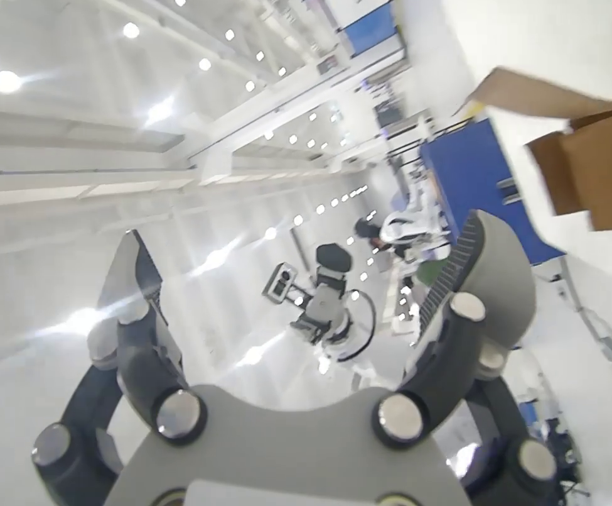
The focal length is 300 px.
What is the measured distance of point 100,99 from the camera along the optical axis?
3.782m

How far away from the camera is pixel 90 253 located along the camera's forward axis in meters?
3.825

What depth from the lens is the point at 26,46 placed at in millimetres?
2933

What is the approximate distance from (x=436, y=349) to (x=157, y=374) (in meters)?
0.065

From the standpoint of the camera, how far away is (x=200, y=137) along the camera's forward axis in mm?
5231

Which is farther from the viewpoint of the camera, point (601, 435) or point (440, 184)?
point (601, 435)

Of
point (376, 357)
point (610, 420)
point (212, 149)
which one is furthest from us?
point (212, 149)

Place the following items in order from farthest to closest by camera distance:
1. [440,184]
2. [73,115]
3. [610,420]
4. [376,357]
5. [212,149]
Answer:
[212,149] → [73,115] → [610,420] → [440,184] → [376,357]

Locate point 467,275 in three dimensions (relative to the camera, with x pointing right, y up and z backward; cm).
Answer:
(4.5, -0.6, -8.6)

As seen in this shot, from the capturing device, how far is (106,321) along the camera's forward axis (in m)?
0.082

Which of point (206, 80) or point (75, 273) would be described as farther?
point (206, 80)

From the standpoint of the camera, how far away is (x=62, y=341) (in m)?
3.327

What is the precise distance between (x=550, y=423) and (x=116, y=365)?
12.988ft

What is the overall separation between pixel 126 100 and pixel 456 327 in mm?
5384

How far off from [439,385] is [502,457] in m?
0.023

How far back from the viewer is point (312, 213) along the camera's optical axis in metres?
7.325

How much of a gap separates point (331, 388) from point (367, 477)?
241.36 inches

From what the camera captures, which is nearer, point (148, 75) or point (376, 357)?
point (376, 357)

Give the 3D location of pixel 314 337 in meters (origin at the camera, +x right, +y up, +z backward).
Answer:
(0.018, -0.120, -0.454)

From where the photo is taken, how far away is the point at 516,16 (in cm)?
39.8

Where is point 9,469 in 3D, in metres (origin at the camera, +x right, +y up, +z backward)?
(-2.803, -2.099, -2.657)

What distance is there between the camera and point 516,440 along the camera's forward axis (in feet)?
0.236

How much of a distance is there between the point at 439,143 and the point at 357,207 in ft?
20.428
